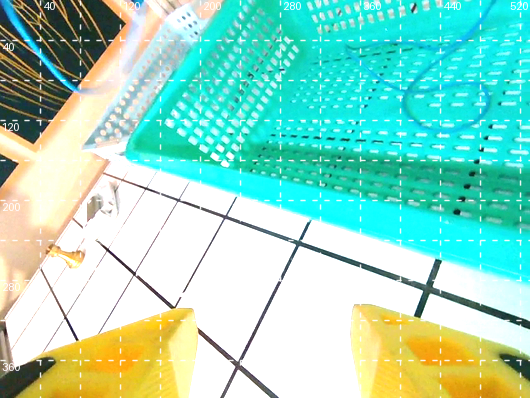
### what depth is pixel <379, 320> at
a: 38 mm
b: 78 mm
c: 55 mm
b

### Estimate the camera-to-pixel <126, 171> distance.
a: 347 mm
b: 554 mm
b

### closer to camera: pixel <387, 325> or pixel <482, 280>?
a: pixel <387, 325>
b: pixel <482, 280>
a

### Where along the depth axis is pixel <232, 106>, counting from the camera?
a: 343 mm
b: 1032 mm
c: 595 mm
a

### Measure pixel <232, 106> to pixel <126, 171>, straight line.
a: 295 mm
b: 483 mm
a

